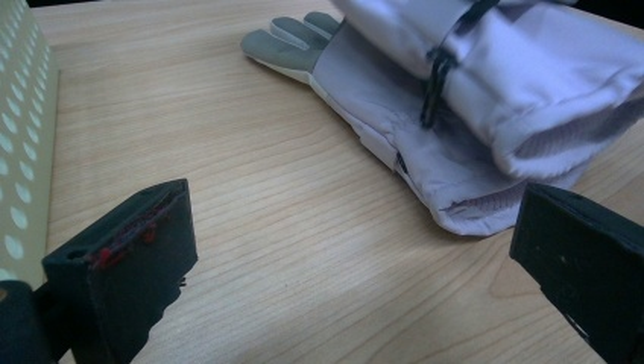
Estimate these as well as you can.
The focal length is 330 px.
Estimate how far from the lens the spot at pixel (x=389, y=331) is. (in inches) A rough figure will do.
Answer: The spot at pixel (x=389, y=331) sits about 5 inches away.
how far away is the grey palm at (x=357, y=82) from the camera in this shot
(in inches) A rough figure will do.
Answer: 8 inches.
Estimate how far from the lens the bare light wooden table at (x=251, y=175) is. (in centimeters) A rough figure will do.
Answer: Somewhere near 18 centimeters.
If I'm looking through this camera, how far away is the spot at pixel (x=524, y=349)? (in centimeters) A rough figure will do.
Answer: Roughly 12 centimeters.
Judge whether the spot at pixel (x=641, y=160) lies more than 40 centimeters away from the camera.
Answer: No
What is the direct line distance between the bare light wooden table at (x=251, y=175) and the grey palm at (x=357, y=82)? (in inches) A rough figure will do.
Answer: Roughly 3 inches.
